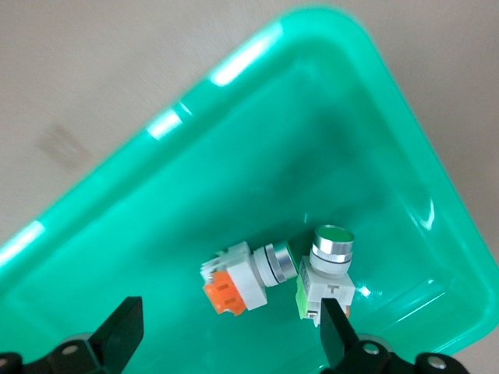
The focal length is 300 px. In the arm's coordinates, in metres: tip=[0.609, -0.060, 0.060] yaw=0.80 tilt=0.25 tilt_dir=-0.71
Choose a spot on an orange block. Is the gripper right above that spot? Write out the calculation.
Orange block: pixel (224, 293)
Spot straight below the gripper: (235, 269)
Error right in the image ≈ -0.007 m
Error up in the image ≈ -0.020 m
Image right, in the arm's axes = (cos(yaw), sin(yaw)) = (cos(0.80), sin(0.80)) = (0.697, 0.717)
Image up, in the arm's axes = (-sin(yaw), cos(yaw)) = (-0.717, 0.697)
Move = error right * image right + error up * image up = -0.007 * (0.697, 0.717) + (-0.020) * (-0.717, 0.697) = (0.009, -0.019) m
Target = tip + move = (0.609, -0.060) + (0.009, -0.019) = (0.618, -0.079) m
Distance to move = sqrt(0.009^2 + (-0.019)^2) = 0.021 m
Lined up (within 0.02 m)? 0.021 >= 0.02, so no
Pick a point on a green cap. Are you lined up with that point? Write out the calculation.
Green cap: pixel (336, 234)
Spot straight below the gripper: (235, 269)
Error right in the image ≈ 0.070 m
Error up in the image ≈ 0.016 m
Image right, in the arm's axes = (cos(yaw), sin(yaw)) = (cos(0.80), sin(0.80)) = (0.697, 0.717)
Image up, in the arm's axes = (-sin(yaw), cos(yaw)) = (-0.717, 0.697)
Move = error right * image right + error up * image up = 0.070 * (0.697, 0.717) + 0.016 * (-0.717, 0.697) = (0.037, 0.061) m
Target = tip + move = (0.609, -0.060) + (0.037, 0.061) = (0.646, 0.001) m
Distance to move = sqrt(0.037^2 + 0.061^2) = 0.071 m
Lined up (within 0.02 m)? 0.071 >= 0.02, so no
